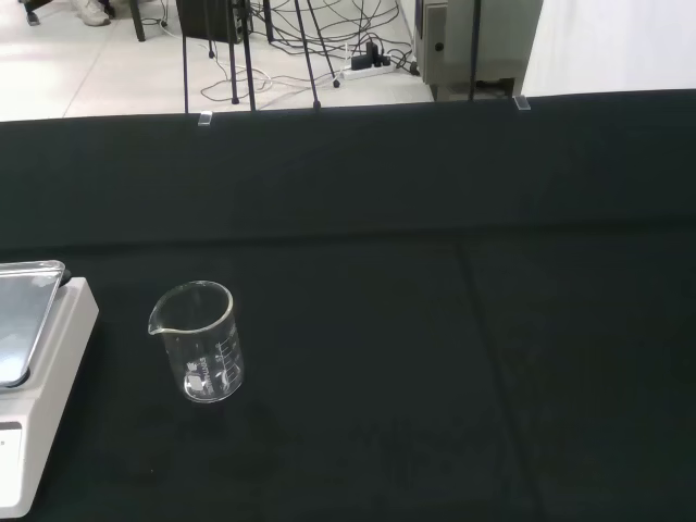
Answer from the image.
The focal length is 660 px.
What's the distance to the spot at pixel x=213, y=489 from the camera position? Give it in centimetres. 55.5 centimetres
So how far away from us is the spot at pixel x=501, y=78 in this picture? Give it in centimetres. 244.1 centimetres
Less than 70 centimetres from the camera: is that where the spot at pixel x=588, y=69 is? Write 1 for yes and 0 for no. 0
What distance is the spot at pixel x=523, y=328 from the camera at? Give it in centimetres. 68.7 centimetres
